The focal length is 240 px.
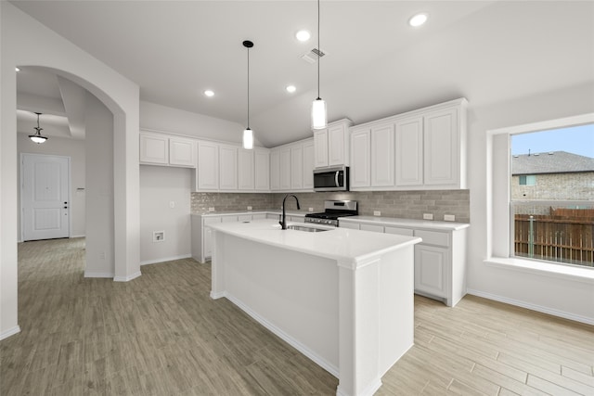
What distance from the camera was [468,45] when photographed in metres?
2.57

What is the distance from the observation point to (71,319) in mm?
2508

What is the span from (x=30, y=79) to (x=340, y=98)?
500 cm

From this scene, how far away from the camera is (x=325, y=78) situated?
3.58m

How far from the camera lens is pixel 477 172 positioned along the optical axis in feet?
10.1

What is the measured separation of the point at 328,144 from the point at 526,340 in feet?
11.7

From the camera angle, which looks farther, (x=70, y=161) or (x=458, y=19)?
(x=70, y=161)

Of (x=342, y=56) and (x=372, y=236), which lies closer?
(x=372, y=236)

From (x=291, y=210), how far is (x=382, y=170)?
105 inches

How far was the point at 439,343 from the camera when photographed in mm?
2084

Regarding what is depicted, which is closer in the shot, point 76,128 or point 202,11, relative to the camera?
point 202,11

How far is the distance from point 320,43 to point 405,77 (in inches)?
49.2

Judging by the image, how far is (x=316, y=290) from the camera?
1.86 metres

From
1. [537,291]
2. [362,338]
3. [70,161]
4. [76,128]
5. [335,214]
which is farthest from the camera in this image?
[70,161]

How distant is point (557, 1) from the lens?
2.01m

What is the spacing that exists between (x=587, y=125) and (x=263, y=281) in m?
3.89

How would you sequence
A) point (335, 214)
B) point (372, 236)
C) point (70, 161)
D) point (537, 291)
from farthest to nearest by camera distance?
point (70, 161) > point (335, 214) > point (537, 291) > point (372, 236)

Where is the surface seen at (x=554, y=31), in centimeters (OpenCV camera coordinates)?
(233, -151, 218)

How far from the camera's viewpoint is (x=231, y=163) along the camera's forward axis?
5277mm

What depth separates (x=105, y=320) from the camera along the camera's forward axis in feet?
8.16

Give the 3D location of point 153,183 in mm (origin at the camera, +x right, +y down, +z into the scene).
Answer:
(-2750, -285, 4617)

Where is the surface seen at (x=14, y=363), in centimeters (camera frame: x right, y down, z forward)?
(-216, 126, 184)

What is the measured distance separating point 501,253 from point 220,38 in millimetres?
4329
